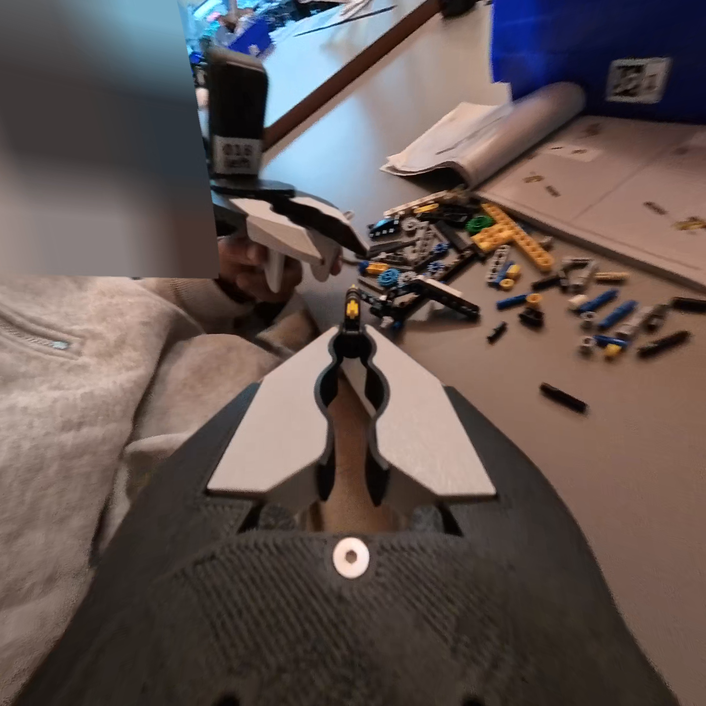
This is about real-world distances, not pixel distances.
Measure the point at (x=402, y=50) to the point at (x=651, y=116), straight line.
around 616 mm
Estimate the real-world distance between the point at (x=691, y=501) and the point at (x=326, y=149).
around 626 mm
Estimate the distance between the camera and the point at (x=402, y=50).
around 636 mm
Which one is deeper in the image, the point at (x=120, y=548) or the point at (x=691, y=501)?
the point at (x=691, y=501)
What's farther from the viewpoint: the point at (x=326, y=149) or the point at (x=651, y=116)?
the point at (x=326, y=149)
Between the point at (x=57, y=517) and the point at (x=237, y=353), which is further from where the shot was taken?
the point at (x=237, y=353)
Estimate the true distance between the point at (x=120, y=548) and the point at (x=237, y=353).
around 214 mm
